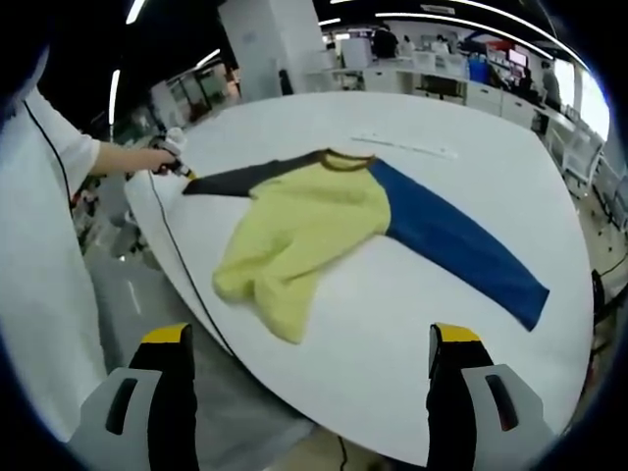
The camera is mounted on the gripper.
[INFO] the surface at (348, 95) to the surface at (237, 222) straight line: 36 inches
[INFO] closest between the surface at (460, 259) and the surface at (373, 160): the surface at (460, 259)
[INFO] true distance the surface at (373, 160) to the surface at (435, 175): 6 inches
